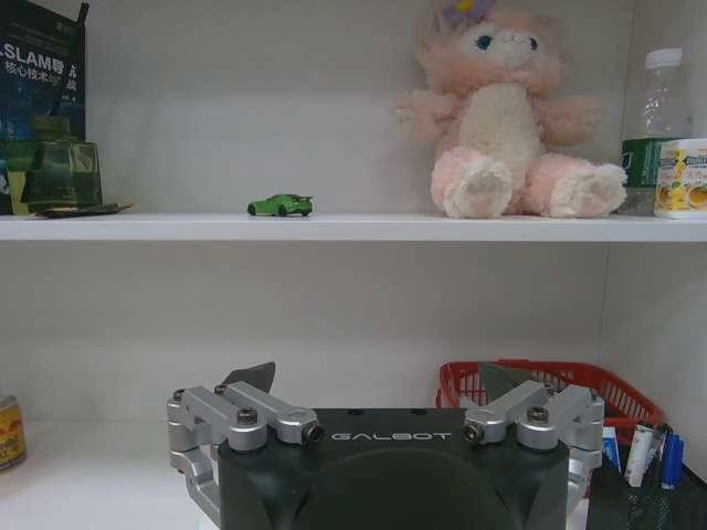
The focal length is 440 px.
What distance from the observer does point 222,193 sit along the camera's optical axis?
64.3 centimetres

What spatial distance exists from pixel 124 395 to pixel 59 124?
42.5 centimetres

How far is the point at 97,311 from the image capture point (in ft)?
2.233

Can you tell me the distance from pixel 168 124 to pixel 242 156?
116mm

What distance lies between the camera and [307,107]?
0.617 meters

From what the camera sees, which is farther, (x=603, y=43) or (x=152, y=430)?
(x=152, y=430)

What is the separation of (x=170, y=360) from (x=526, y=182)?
1.912 feet

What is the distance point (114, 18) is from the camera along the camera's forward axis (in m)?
0.600

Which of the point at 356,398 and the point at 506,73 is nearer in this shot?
the point at 506,73

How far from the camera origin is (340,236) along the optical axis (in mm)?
406

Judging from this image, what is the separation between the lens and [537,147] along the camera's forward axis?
50.2cm

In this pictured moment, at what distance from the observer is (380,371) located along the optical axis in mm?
685

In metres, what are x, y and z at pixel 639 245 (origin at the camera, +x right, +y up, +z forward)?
(0.375, 0.034, 0.572)

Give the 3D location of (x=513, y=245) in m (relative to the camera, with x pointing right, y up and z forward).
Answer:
(0.234, 0.038, 0.647)

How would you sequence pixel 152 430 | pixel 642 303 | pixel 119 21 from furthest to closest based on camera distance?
pixel 152 430, pixel 119 21, pixel 642 303

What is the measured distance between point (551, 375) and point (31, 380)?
835 mm

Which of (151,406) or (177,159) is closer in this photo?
(177,159)

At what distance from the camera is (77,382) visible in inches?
27.68

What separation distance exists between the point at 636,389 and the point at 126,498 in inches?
26.50

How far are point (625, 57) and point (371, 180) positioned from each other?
0.385 meters

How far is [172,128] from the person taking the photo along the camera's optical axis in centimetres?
62.8

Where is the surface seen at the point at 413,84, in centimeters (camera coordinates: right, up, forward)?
(8.0, 26.2, 60.7)

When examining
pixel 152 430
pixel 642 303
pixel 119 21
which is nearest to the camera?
pixel 642 303
